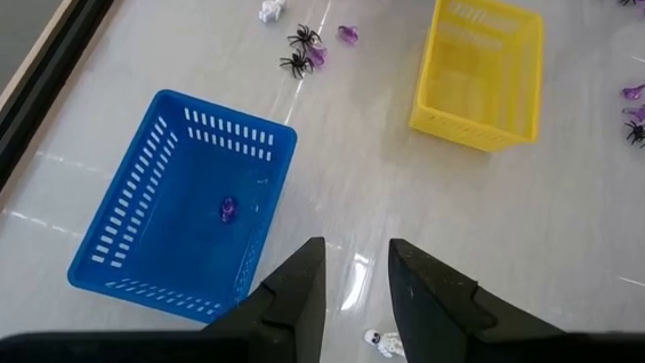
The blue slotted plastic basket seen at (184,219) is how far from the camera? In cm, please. 31.0cm
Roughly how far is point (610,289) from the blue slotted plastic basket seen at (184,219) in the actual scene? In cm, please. 40.3cm
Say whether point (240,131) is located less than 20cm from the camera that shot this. no
